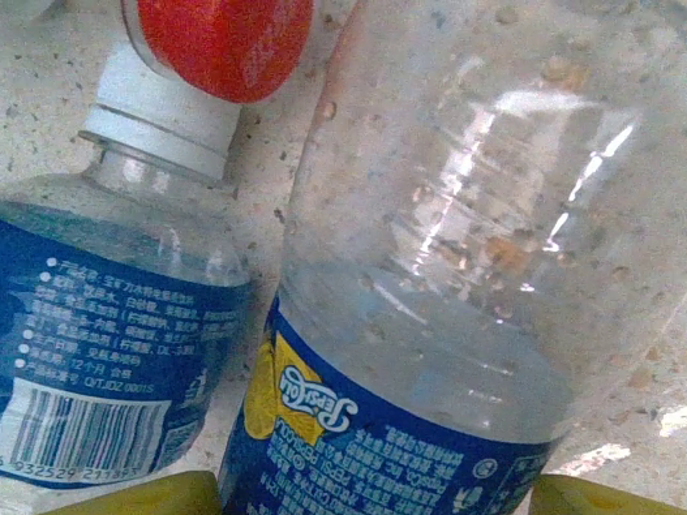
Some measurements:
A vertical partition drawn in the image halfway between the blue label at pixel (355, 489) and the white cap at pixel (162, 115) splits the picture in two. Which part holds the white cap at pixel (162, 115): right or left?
left

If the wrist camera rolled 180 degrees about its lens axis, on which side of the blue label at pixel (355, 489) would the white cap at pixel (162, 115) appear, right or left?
right

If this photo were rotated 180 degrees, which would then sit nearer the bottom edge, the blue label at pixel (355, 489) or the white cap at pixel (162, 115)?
the white cap

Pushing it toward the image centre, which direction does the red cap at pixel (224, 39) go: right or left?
right

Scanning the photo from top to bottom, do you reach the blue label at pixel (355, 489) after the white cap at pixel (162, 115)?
yes

